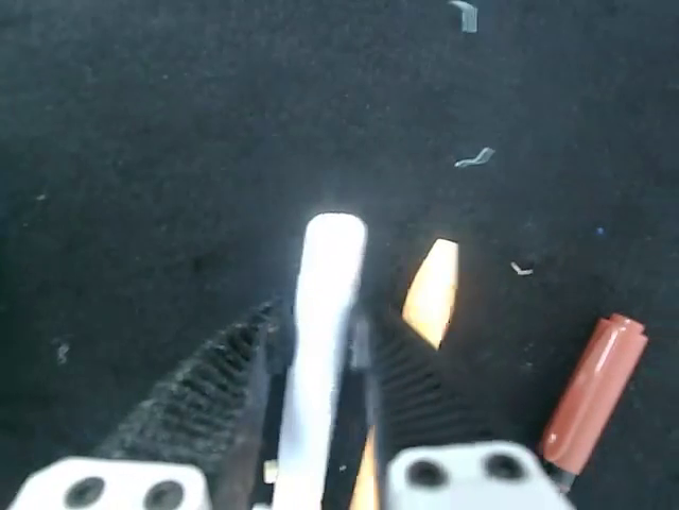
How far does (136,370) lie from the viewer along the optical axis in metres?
0.124

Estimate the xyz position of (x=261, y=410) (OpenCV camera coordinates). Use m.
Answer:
(-0.019, 0.034, 0.105)

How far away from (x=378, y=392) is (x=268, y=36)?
0.088 meters

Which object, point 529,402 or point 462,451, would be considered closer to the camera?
point 462,451

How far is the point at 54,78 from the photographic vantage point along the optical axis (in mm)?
118

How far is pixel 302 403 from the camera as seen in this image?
13.2 centimetres

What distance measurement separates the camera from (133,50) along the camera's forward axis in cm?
11.7

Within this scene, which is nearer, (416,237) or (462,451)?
(462,451)

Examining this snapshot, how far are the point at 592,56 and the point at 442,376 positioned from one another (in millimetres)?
86

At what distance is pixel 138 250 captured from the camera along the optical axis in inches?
4.76

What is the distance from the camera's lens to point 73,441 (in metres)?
0.127

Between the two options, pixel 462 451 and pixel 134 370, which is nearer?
pixel 462 451

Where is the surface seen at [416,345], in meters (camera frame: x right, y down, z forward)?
(0.016, 0.021, 0.112)

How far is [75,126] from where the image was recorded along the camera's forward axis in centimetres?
11.7

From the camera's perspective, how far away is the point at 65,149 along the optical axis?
0.118m

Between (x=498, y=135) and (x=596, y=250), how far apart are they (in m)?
0.039

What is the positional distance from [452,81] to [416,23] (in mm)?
17

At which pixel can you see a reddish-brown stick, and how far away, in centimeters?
(592,391), 11.9 centimeters
